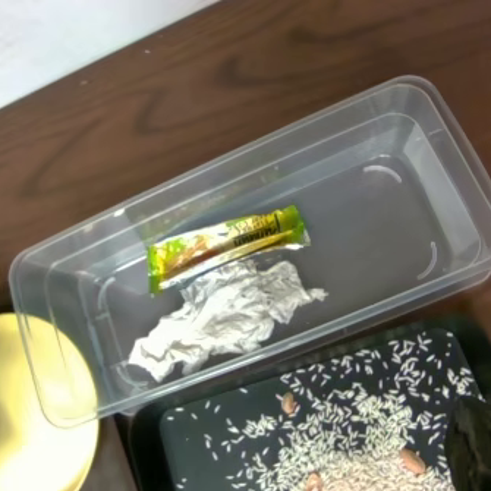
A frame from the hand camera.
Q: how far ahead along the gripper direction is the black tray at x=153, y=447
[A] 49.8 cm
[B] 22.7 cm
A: [B]
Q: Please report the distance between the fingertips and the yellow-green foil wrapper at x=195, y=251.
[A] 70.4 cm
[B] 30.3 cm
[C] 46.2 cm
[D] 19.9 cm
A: [B]
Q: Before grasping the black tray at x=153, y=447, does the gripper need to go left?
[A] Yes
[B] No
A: [A]
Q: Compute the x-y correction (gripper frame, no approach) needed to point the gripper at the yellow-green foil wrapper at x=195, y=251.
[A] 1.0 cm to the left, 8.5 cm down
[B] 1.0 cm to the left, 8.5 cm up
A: [A]
